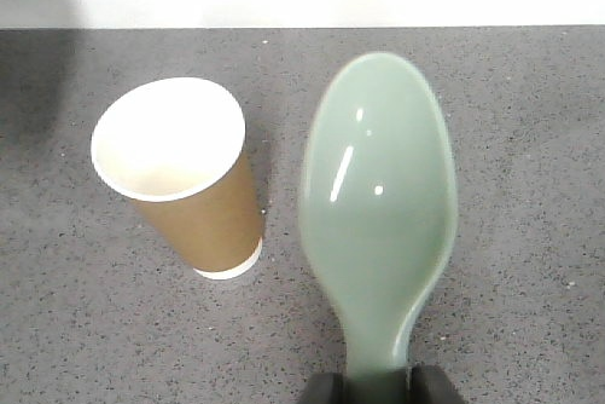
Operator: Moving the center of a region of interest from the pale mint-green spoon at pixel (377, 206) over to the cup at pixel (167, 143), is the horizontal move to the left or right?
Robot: left
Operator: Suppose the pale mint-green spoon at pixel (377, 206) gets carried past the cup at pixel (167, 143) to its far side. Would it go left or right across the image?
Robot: left
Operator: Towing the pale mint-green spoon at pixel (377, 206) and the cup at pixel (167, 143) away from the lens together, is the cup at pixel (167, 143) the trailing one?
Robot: no
